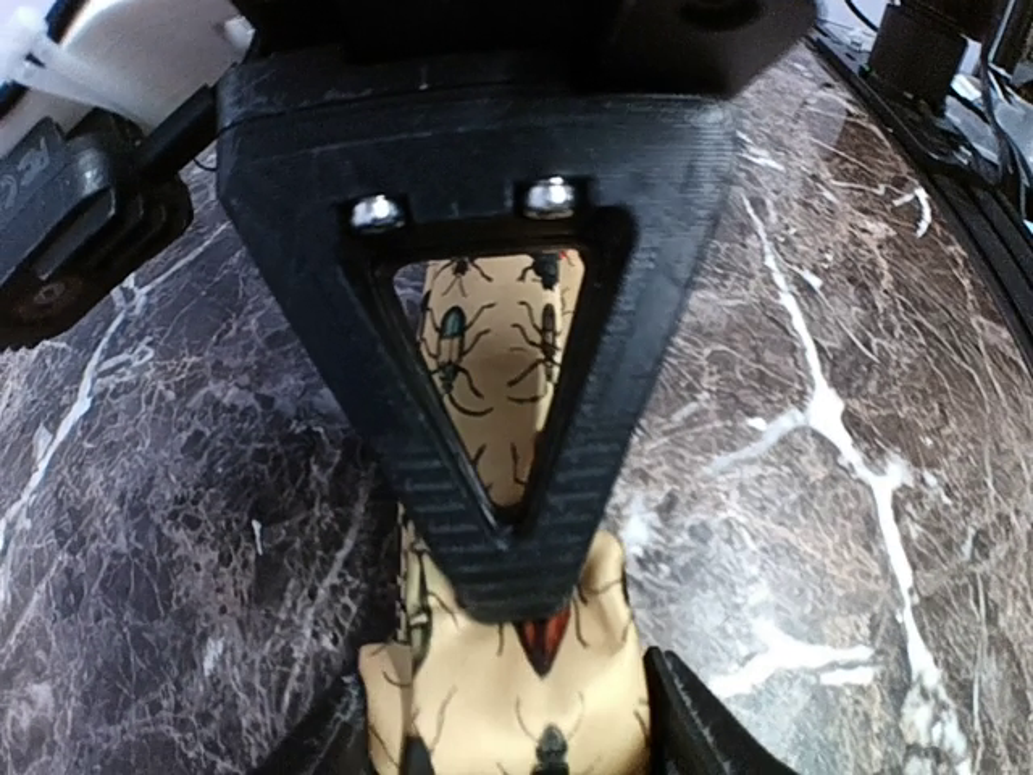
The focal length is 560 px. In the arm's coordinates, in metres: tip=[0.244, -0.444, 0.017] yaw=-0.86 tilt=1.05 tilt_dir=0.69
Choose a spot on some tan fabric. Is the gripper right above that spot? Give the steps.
Tan fabric: at (518, 698)
Spot straight below the gripper: (516, 683)
Gap right in the picture ≈ -0.001 m
Gap up in the picture ≈ -0.004 m
Picture right, in the arm's axes = (cos(yaw), sin(yaw)) = (cos(-0.86), sin(-0.86)) = (0.652, -0.758)
Picture up, in the arm's axes = (-sin(yaw), cos(yaw)) = (0.758, 0.652)
Move = gap right × picture right + gap up × picture up = -0.001 × (0.652, -0.758) + (-0.004) × (0.758, 0.652) = (-0.004, -0.002) m
Goal = tip + move = (0.244, -0.444) + (-0.004, -0.002) = (0.240, -0.446) m
Length of the move = √((-0.004)² + (-0.002)²) = 0.004 m
Lined up (within 0.02 m)? 0.004 < 0.02, so yes
